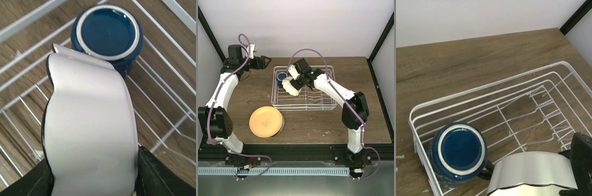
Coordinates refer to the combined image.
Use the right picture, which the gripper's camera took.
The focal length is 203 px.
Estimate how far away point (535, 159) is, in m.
0.248
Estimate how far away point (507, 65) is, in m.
0.587
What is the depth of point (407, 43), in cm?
47.8
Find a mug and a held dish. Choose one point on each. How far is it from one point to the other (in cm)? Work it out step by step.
Mug: pixel (458, 151), depth ≈ 28.9 cm
Held dish: pixel (535, 173), depth ≈ 23.1 cm
Offset in the image plane ≈ 9.6 cm
Depth offset = 28.9 − 23.1 = 5.8 cm
Total distance = √(offset in the image plane² + depth offset²) = √(9.6² + 5.8²) = 11.2 cm
